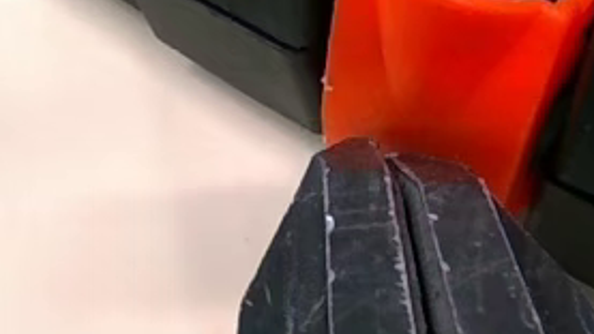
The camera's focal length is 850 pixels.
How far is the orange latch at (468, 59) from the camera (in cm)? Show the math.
True size ≈ 2.9 cm
Opposite edges: (334, 8), (560, 95)
Size in the image = √((560 − 334)² + (95 − 8)²) = 242 px
Depth = focal length × true size / size in the image = 850 × 2.9 / 242 = 10.2 cm
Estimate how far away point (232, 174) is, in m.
0.141
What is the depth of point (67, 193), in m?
0.142
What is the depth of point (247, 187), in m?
0.139
